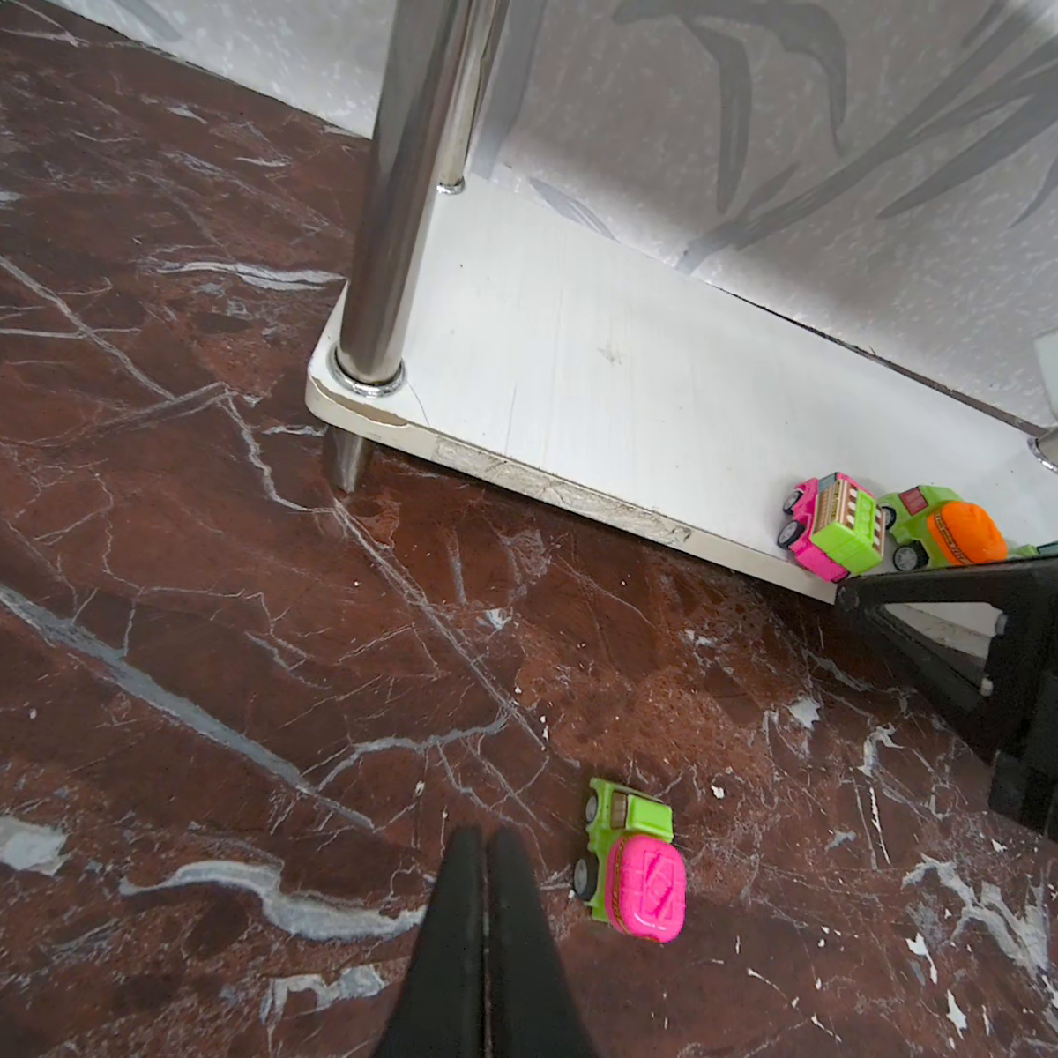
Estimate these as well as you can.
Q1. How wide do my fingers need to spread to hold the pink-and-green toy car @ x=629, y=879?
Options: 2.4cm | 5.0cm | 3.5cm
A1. 3.5cm

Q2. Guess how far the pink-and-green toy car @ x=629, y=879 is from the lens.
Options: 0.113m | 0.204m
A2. 0.204m

